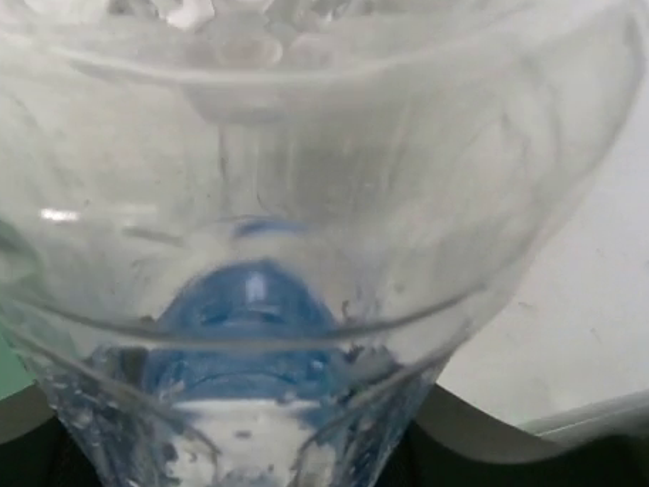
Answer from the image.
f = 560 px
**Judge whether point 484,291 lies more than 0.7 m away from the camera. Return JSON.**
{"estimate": false}

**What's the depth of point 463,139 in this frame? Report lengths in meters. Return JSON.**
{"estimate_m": 0.235}

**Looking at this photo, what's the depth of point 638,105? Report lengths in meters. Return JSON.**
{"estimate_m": 0.242}

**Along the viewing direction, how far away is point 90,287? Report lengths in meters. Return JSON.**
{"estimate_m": 0.233}

